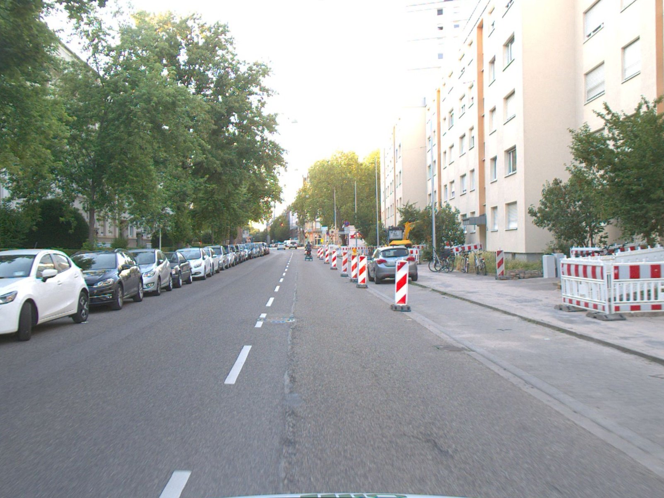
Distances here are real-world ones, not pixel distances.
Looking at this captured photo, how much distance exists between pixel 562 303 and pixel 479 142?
30193 millimetres

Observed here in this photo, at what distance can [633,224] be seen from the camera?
18.4 m

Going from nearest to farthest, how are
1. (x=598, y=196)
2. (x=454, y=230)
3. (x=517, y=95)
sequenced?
(x=598, y=196) → (x=517, y=95) → (x=454, y=230)

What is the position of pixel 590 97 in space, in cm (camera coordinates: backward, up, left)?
(-3150, 673, -1207)

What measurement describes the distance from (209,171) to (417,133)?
80.6 ft

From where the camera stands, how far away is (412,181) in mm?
70524

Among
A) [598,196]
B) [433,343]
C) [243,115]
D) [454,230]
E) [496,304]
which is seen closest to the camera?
[433,343]

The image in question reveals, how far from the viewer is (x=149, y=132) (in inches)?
1144

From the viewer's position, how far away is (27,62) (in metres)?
10.9

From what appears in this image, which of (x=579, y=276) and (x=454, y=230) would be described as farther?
(x=454, y=230)

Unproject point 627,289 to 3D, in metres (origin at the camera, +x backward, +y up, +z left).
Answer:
(-16.61, -0.93, -7.25)

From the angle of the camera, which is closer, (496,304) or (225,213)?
(496,304)

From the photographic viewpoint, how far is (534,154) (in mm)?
33111

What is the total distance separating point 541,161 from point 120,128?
20.0 metres

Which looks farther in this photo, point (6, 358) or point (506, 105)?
point (506, 105)

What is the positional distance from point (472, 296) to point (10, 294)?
40.6 ft

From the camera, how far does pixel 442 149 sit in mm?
58762

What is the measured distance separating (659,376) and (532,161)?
86.8 feet

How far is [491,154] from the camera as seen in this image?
131 ft

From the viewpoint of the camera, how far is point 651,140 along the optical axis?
1733cm

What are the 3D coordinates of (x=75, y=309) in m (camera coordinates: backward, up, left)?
(-13.14, -1.13, 5.06)

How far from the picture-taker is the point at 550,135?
1302 inches

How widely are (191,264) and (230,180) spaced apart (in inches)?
1239
